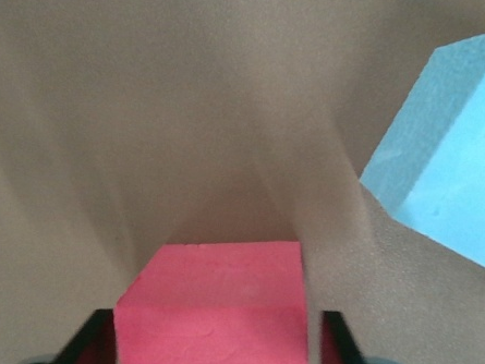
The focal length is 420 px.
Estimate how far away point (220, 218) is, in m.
0.186
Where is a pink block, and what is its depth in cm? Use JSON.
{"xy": [210, 320], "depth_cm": 12.9}
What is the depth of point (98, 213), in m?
0.192
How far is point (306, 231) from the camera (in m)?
0.183
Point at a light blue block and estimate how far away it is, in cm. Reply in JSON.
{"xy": [479, 165], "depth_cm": 11.2}
